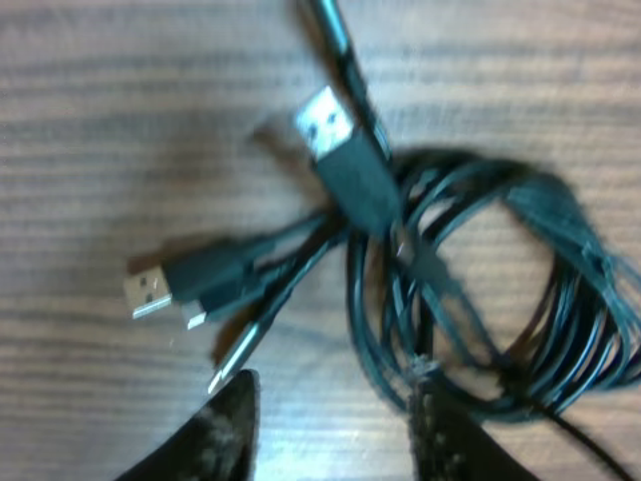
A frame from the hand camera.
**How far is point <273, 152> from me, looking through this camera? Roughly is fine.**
Depth: 15 centimeters.

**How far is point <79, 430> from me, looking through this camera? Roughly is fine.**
Depth: 15 centimeters.

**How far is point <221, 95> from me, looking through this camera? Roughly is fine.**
Depth: 14 centimeters.

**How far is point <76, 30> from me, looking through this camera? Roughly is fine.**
Depth: 13 centimeters.

